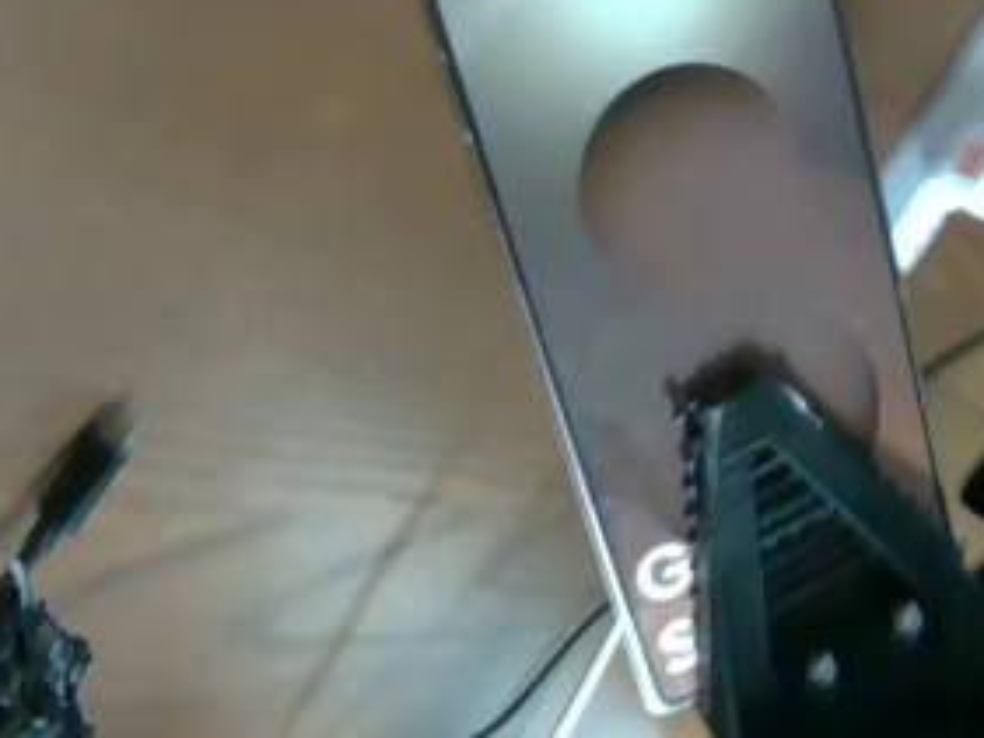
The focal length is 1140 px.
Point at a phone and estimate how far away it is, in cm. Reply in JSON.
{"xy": [646, 43], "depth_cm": 20.5}
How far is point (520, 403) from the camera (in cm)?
43.0
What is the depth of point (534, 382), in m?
0.431
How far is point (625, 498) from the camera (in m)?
0.226
